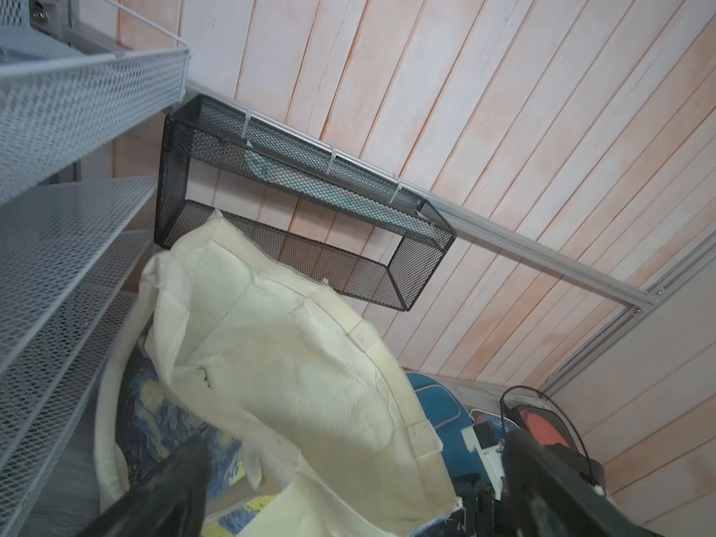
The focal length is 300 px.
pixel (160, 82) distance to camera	9in.
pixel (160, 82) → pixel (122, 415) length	12in.
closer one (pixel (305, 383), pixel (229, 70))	Pixel (229, 70).
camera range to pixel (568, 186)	22in.
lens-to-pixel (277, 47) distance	15in.
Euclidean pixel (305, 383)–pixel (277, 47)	16in.
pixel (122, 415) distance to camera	12in.
